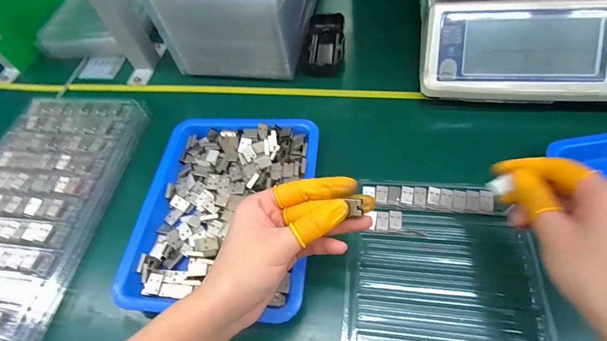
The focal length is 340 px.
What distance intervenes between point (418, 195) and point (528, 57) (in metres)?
0.196

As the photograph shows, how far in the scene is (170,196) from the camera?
0.363m

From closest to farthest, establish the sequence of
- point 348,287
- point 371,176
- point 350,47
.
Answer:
point 348,287 → point 371,176 → point 350,47

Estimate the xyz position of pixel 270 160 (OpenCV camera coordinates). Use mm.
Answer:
(-36, -11, 376)

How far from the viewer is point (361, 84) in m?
0.449

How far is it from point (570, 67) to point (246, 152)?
359 mm

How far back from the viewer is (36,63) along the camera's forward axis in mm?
561

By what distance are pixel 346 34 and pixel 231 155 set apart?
256 millimetres

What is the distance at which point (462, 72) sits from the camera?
38.1cm

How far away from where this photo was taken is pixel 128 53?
1.582 ft

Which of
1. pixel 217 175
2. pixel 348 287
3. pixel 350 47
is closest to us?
pixel 348 287

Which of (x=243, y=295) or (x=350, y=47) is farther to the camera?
(x=350, y=47)

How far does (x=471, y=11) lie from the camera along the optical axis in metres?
0.373

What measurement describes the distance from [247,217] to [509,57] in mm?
333

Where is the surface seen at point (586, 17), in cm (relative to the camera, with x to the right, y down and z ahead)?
(29.3, -15.8, 34.9)

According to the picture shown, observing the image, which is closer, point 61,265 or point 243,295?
point 243,295

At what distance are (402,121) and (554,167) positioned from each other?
0.186 meters

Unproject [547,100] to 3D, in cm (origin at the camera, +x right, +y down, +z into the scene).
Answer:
(26.7, -7.7, 37.0)

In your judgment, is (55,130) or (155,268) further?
(55,130)

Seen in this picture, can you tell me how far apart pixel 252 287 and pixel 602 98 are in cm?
40.8

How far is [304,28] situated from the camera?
46.2 centimetres

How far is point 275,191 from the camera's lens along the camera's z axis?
0.258m

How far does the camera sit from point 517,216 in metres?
0.257
